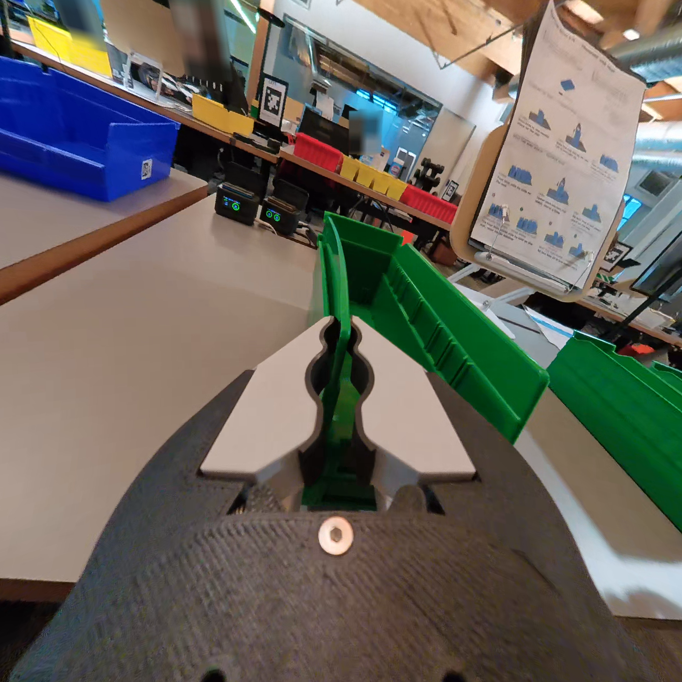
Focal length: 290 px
**Question:** Tell me how far into the scene the point at column 4, row 20 sits, measured from the camera.
**Answer:** 1.188 m

**Question:** The long green bin at column 435, row 343 and the point at column 4, row 20: distance?
**Answer:** 2.208 m

**Question:** Out of the long green bin at column 435, row 343 and the point at column 316, row 137, which one is the farther away?
**Answer:** the point at column 316, row 137

**Question:** how far away is the point at column 112, row 162 from the camera in this shot
**Answer:** 0.387 m

**Question:** distance from camera to the point at column 152, row 323?
**Answer:** 0.273 m

